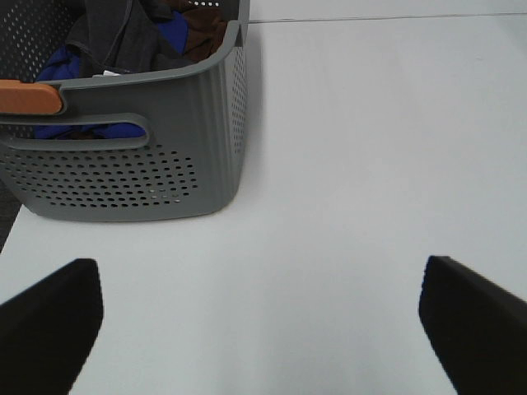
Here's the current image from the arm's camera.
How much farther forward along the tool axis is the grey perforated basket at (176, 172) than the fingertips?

about 9.7 inches

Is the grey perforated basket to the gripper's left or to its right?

left

